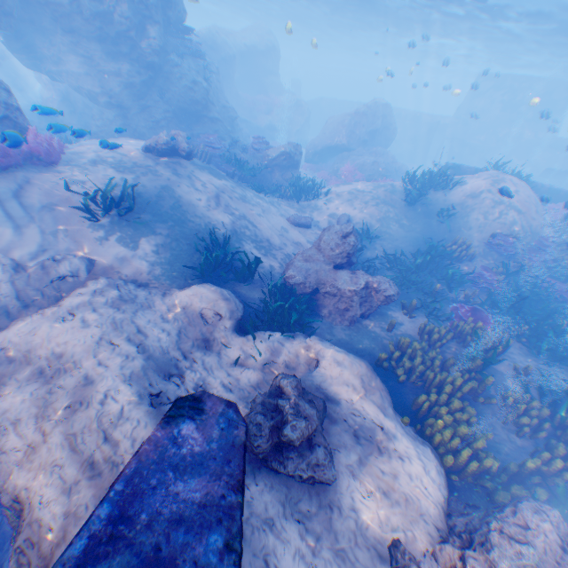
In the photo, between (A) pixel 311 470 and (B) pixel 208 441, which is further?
(A) pixel 311 470

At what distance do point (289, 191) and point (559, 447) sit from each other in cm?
1348

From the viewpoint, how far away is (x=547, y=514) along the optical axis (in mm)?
3654

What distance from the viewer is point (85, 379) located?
464 cm

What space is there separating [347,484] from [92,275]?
7.09m

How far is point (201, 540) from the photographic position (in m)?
2.47

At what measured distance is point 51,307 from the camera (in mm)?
6043

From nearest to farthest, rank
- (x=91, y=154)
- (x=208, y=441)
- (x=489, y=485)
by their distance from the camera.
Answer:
(x=208, y=441) < (x=489, y=485) < (x=91, y=154)

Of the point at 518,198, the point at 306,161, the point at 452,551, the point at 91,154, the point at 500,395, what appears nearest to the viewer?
the point at 452,551

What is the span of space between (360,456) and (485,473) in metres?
2.71

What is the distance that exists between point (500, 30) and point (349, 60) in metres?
46.4

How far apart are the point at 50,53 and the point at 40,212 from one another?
12.6m

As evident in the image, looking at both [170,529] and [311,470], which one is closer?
[170,529]

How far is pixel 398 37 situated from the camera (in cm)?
3428

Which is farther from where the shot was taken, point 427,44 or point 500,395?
point 427,44

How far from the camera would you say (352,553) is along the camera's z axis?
3.75m

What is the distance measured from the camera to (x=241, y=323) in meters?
6.96

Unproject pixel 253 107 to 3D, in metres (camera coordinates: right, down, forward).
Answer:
(-3.16, -18.19, 29.33)

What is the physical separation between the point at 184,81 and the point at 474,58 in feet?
130

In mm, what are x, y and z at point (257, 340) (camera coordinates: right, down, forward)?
(-600, 1291, 6508)

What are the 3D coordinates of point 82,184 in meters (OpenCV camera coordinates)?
(-6.05, -2.99, 8.51)

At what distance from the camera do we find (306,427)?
405 cm

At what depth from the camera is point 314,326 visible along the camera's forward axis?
7.99 m
